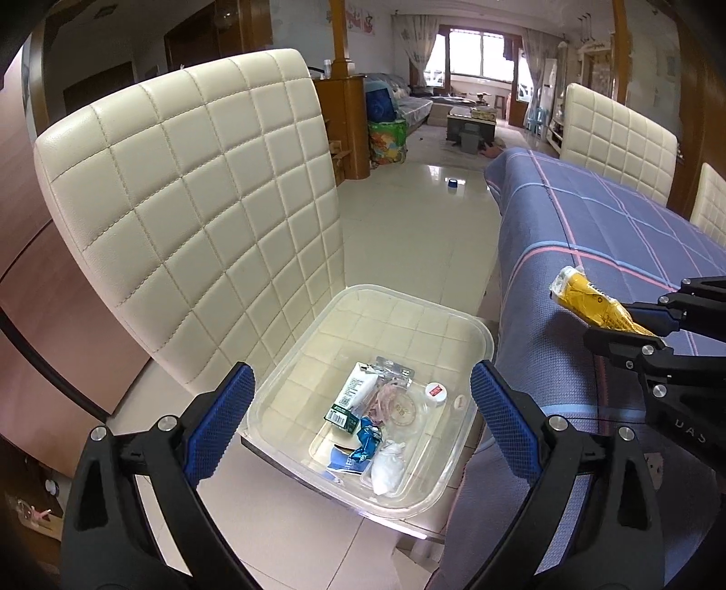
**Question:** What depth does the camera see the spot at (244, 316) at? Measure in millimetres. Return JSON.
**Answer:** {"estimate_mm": 349}

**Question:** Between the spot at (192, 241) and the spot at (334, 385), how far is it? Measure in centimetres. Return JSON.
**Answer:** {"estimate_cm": 33.8}

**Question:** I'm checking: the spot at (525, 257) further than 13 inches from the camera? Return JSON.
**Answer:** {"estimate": false}

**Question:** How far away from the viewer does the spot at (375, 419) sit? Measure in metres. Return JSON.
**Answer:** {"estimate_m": 0.399}

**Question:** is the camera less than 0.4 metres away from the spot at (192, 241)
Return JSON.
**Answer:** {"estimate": true}

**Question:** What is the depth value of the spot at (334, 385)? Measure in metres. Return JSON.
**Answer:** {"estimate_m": 0.475}

